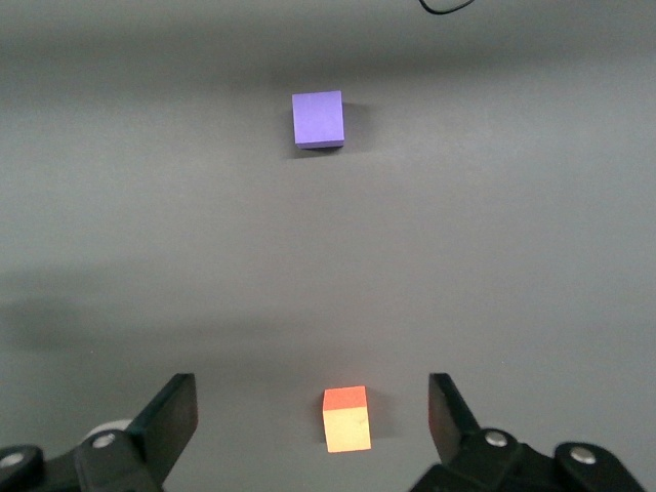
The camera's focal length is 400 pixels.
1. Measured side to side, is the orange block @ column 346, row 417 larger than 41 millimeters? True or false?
true
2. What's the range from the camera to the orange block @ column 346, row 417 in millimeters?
538 millimeters
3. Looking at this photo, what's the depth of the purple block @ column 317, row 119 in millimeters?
494 millimeters
